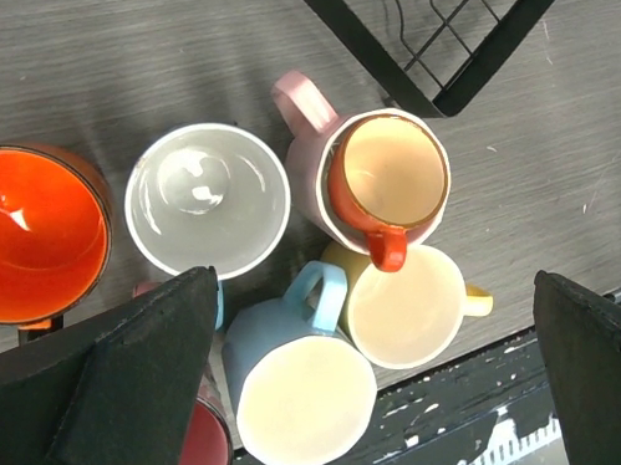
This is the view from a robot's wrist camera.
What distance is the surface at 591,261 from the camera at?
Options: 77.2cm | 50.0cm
50.0cm
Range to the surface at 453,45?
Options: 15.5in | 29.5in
15.5in
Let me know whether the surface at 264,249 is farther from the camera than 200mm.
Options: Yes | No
Yes
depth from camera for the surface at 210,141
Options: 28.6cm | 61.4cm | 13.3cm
28.6cm
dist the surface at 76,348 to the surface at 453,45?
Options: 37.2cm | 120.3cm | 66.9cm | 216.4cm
37.2cm
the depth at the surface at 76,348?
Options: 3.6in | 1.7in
3.6in
